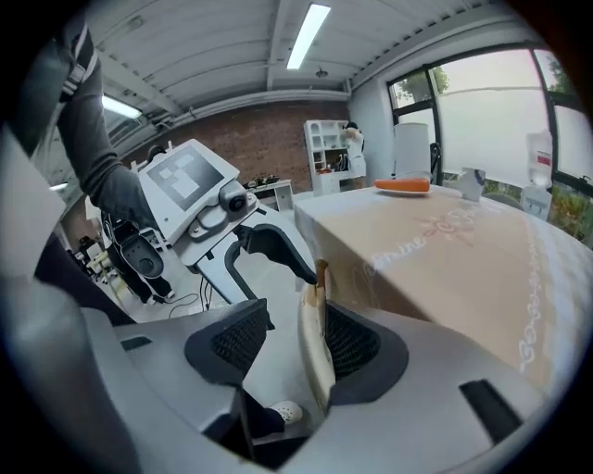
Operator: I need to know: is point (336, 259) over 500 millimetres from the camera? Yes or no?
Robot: no
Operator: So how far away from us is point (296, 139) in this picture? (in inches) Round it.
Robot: 108 inches
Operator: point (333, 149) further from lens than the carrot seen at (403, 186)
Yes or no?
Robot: yes
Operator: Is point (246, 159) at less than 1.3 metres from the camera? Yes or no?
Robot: no
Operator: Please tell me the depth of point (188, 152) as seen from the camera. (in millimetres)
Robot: 117 millimetres
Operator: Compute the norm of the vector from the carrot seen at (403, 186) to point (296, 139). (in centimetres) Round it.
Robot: 314 centimetres
